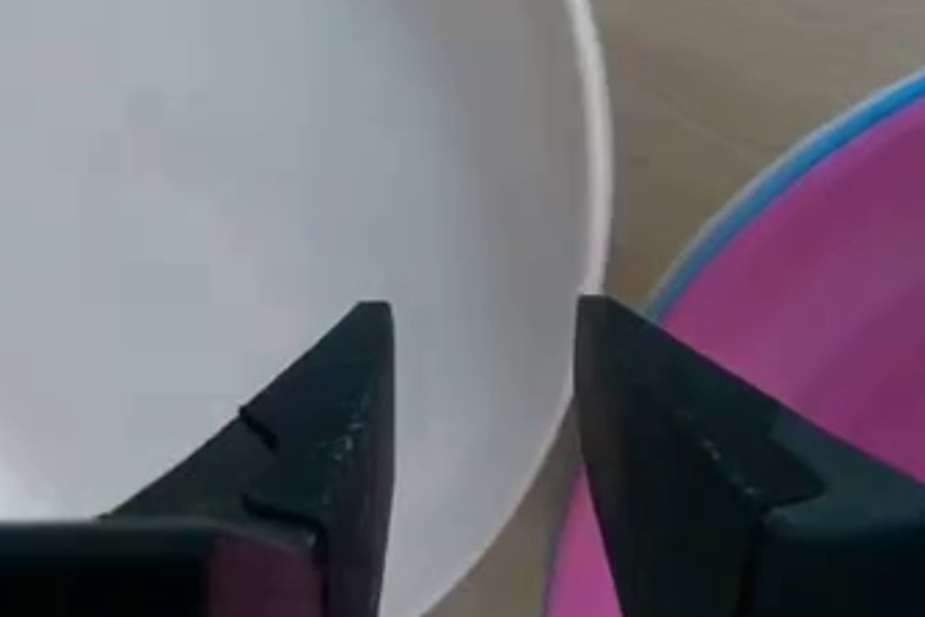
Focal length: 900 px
Quick sanity check: is the cream plate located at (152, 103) closer than 70 millimetres to the end effector tips?
[1] No
[2] Yes
Answer: 1
